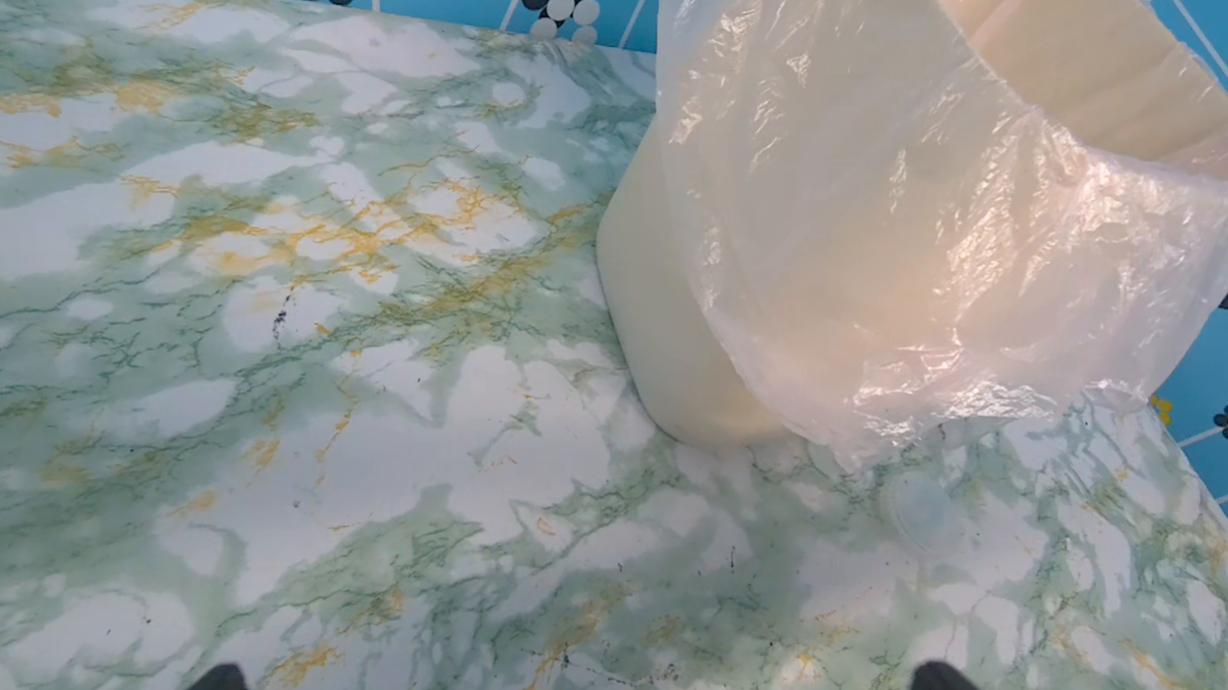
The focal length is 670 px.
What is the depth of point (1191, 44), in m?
0.675
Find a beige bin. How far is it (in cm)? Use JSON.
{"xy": [945, 168], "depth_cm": 22.0}
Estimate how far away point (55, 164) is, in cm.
36.0
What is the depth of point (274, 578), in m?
0.304
